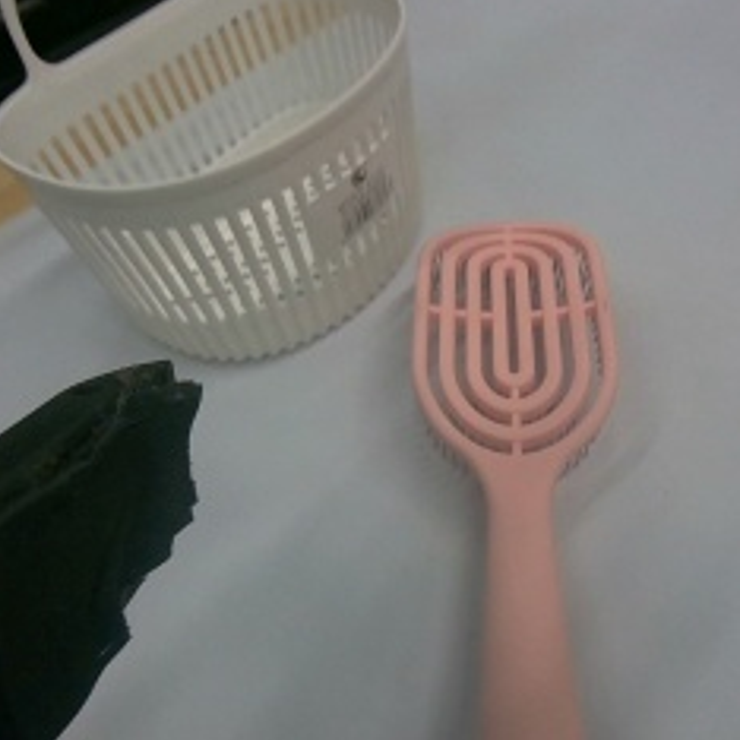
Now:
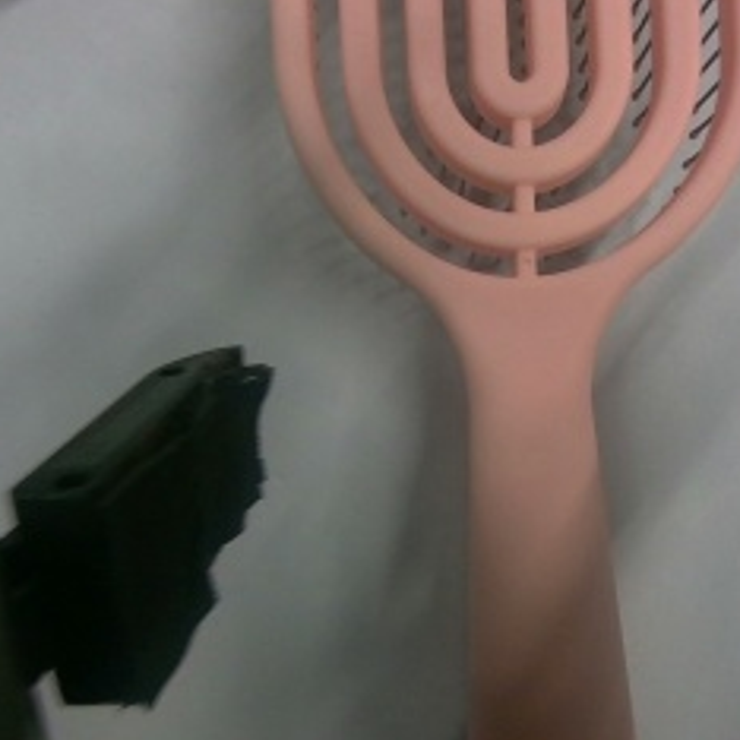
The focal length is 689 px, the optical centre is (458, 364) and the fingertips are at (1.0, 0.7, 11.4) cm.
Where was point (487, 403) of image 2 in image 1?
[496, 512]
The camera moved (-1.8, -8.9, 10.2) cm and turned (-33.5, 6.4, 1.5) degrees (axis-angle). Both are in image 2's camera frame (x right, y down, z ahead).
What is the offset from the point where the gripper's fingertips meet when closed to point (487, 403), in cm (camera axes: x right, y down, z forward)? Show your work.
Same point in image 1: (496, 512)
Lens distortion: small
With the camera's turn undone = (496, 512) rotated by (33.5, -6.4, -1.5) degrees = (415, 94)
Disparity in y = 94 - 403 = -309 px
Pixels from centre = 94 - 364 = -270 px
Depth = (focal length * move down - pixels from centre * move ahead) / disparity = (689 * (-8.9) - (-270) * 10.2) / (-309) = (-6132.1 - (-2754)) / (-309) = -3378.1 / (-309) = 10.9 cm
Right of the camera = (x - centre x) * depth / focal length = (487 - 458) * 10.9 / 689 = 0.5 cm
Down from the camera = (y - centre y) * depth / focal length = (403 - 364) * 10.9 / 689 = 0.6 cm
From the fingertips = (right, down, depth) - fingertips = (0.5, 0.6, 10.9) - (1.0, 0.7, 11.4) = (-0.5, -0.1, -0.5) cm
If I closed now, would that point be between the fingertips? yes
